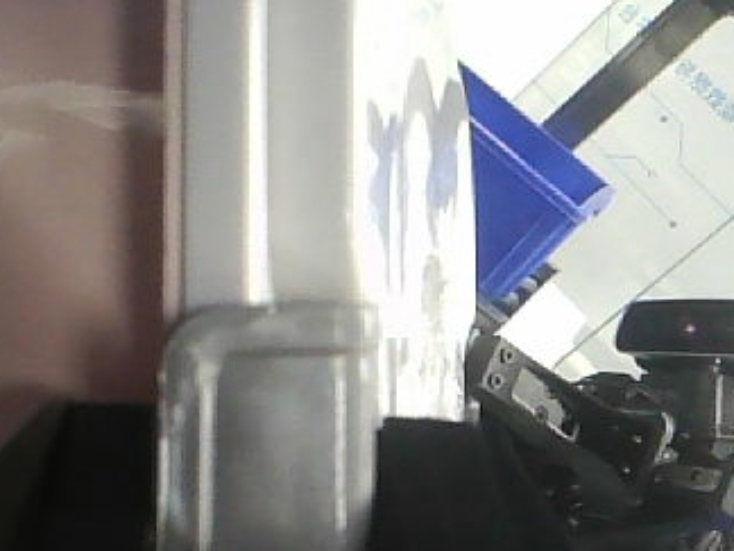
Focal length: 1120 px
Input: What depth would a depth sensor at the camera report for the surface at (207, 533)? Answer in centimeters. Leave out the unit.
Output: 9.3
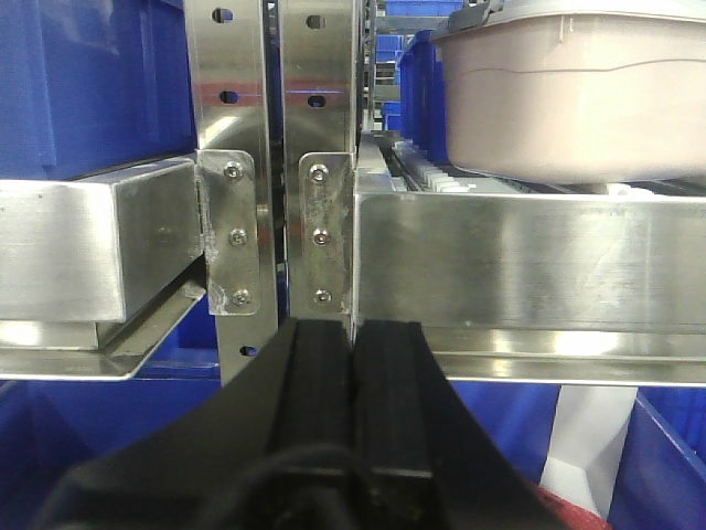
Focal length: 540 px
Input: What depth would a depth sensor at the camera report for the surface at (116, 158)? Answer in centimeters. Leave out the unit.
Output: 45.6
